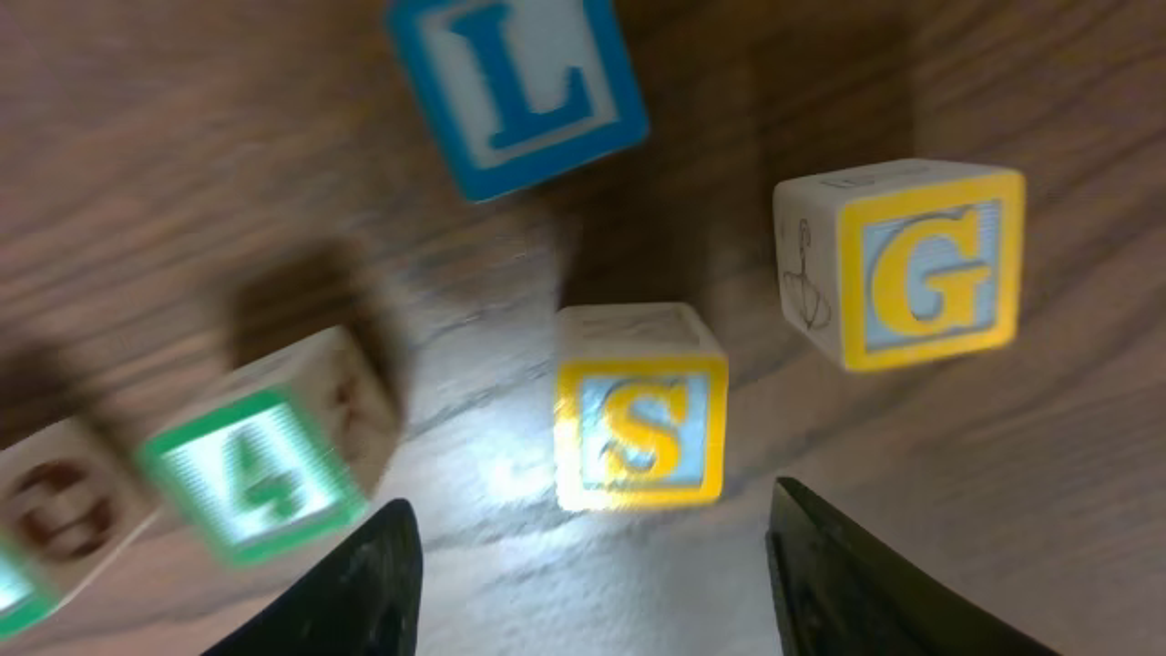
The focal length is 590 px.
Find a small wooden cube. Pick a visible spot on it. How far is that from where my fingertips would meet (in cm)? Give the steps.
Where the fingertips would meet: pixel (576, 542), depth ≈ 9.5 cm
Small wooden cube: pixel (642, 394), depth ≈ 10.2 cm
Forward = object depth - fingertip depth = 10.2 - 9.5 = 0.7 cm
Right of the fingertips ≈ 1.1 cm
Down from the fingertips ≈ -2.3 cm
Distance = sqrt(forward^2 + right^2 + down^2) = sqrt(0.7^2 + 1.1^2 + (-2.3)^2) = 2.6 cm
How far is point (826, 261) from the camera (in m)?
0.100
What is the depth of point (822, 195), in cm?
10.1
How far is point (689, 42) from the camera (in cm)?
11.3
